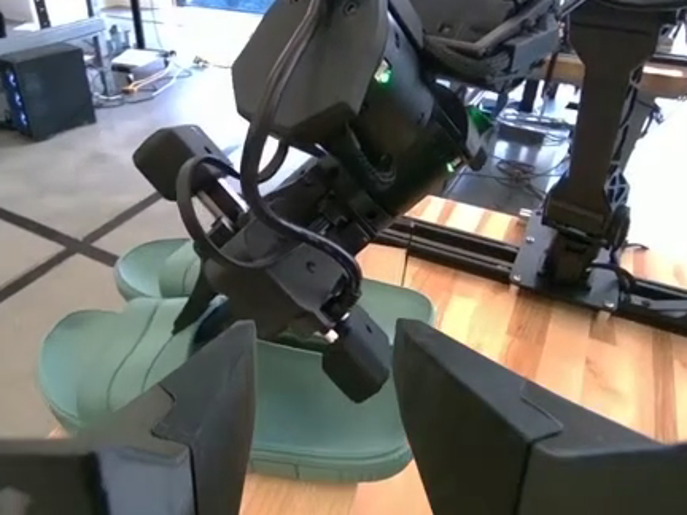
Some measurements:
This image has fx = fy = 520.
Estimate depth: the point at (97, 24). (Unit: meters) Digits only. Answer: 3.536
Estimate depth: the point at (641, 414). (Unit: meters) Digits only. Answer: 0.581
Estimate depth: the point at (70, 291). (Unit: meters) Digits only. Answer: 1.958
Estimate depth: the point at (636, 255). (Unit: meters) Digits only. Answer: 0.815
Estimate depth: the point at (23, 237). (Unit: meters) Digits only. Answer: 2.244
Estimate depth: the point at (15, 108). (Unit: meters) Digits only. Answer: 3.059
